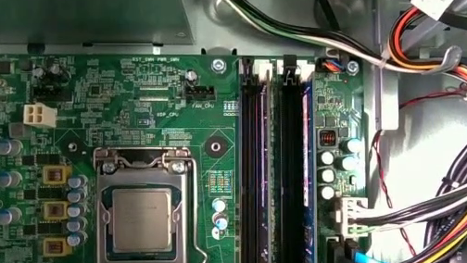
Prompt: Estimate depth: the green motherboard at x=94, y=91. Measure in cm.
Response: Maybe 19.3 cm.

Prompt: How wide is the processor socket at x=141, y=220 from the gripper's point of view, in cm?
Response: It measures about 2.9 cm.

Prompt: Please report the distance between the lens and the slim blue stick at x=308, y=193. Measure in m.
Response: Roughly 0.177 m from the viewpoint.

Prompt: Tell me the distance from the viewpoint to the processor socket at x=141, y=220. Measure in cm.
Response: The depth is 18.7 cm.

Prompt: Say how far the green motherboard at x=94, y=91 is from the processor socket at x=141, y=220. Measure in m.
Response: Estimated: 0.073 m.

